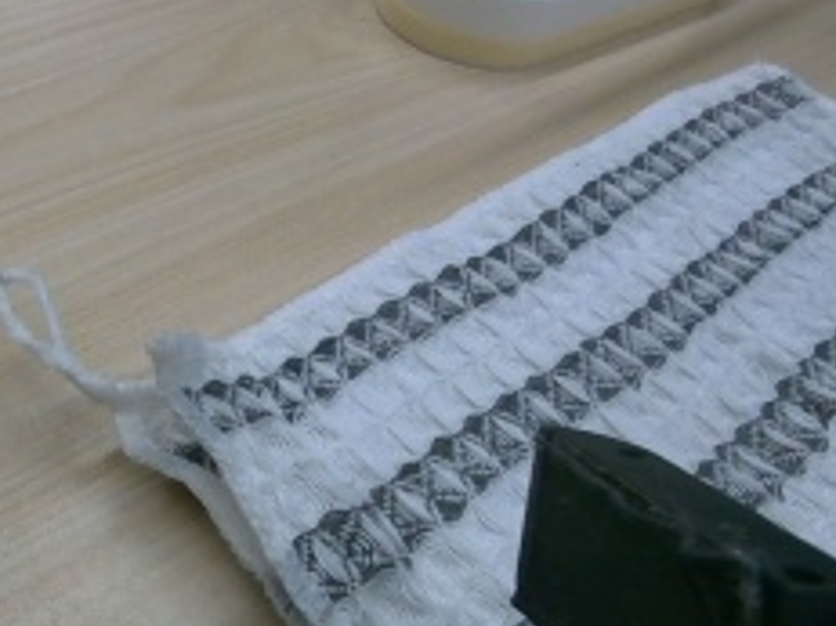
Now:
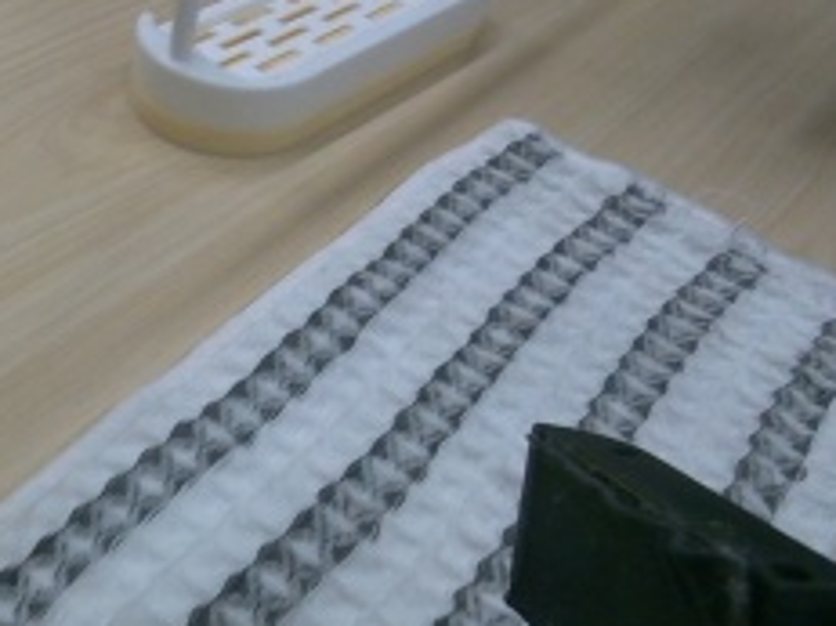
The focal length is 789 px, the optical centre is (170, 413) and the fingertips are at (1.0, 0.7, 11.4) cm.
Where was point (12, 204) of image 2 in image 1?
[269, 77]
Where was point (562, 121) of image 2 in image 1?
[816, 72]
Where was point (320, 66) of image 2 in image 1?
out of view
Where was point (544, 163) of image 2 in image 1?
[796, 105]
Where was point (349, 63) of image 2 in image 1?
out of view
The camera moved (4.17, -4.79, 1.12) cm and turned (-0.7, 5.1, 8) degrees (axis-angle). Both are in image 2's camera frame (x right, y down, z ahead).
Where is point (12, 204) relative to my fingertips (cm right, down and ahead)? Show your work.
In image 1: (269, 77)
Lens distortion: small
Without the rotation = (269, 77) rotated by (0.7, -5.1, -8) degrees = (151, 61)
Shift in y = 61 - 204 = -143 px
Pixels from centre = 61 - 413 = -352 px
Depth = (focal length · move down - pixels from centre · move ahead) / shift = (789 · (-4.79) - (-352) · 1.12) / (-143) = (-3779.31 - (-394.24)) / (-143) = -3385.07 / (-143) = 23.7 cm
Right of the camera = (x - centre x) · depth / focal length = (12 - 170) · 23.7 / 789 = -4.7 cm
Down from the camera = (y - centre y) · depth / focal length = (204 - 413) · 23.7 / 789 = -6.3 cm
Offset = (right, down, depth) - fingertips = (-4.7, -6.3, 23.7) - (1.0, 0.7, 11.4) = (-5.7, -7.0, 12.3) cm
Would the fingertips close on that exact spot? no
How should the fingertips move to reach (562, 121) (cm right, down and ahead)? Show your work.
In image 1: (816, 72)
Lens distortion: small
Without the rotation = (816, 72) rotated by (0.7, -5.1, -8) degrees = (660, 5)
Shift in y = 5 - 121 = -116 px
Pixels from centre = 5 - 413 = -408 px
Depth = (focal length · move down - pixels from centre · move ahead) / shift = (789 · (-4.79) - (-408) · 1.12) / (-116) = (-3779.31 - (-456.96)) / (-116) = -3322.35 / (-116) = 28.6 cm
Right of the camera ≈ 14.4 cm
Down from the camera ≈ -10.7 cm
Offset = (right, down, depth) - fingertips = (14.4, -10.7, 28.6) - (1.0, 0.7, 11.4) = (13.4, -11.4, 17.2) cm
Would the fingertips close on that exact spot? no
